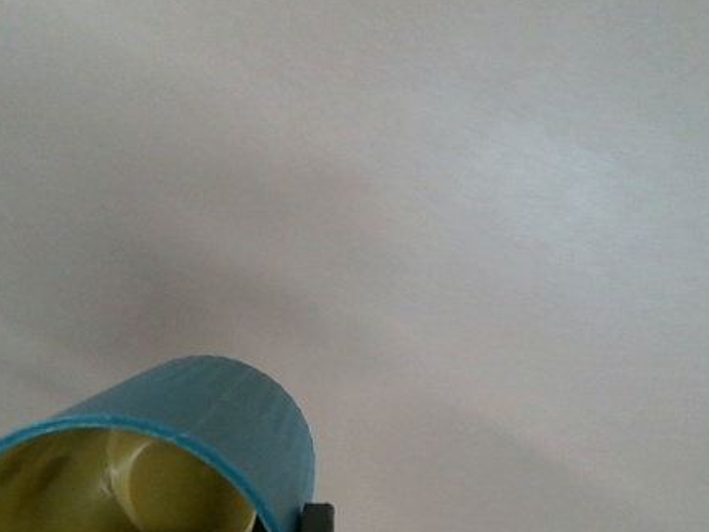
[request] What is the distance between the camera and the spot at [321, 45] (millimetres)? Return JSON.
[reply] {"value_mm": 354}
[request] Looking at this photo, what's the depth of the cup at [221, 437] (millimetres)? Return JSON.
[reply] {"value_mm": 137}
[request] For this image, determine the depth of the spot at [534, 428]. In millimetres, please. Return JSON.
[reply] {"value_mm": 387}
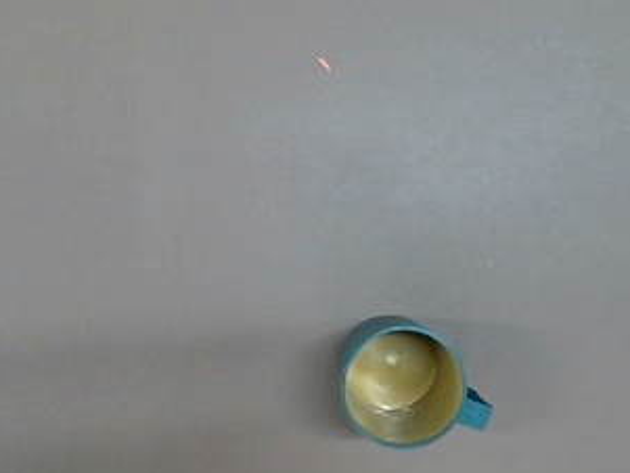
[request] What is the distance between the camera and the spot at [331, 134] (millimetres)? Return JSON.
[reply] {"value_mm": 612}
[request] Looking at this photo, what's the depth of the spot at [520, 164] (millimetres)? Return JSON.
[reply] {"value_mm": 611}
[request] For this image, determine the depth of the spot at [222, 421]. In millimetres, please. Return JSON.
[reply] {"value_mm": 616}
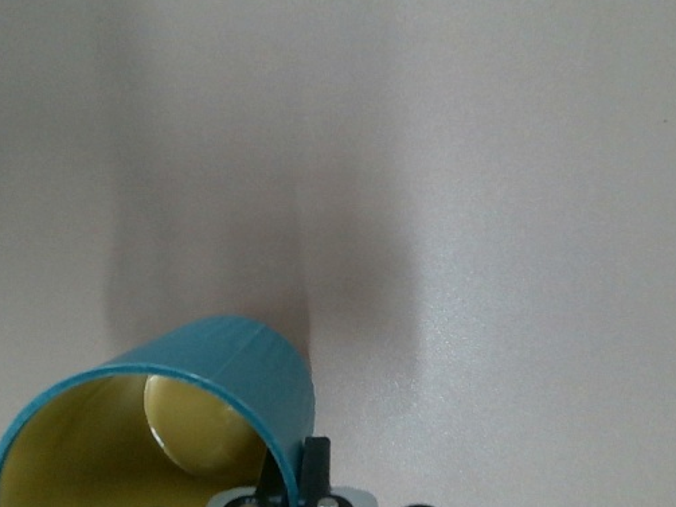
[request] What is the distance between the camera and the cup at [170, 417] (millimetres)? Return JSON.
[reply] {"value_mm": 208}
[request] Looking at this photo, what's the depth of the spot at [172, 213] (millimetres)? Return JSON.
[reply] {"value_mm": 235}
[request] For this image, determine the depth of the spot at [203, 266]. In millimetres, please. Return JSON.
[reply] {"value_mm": 235}
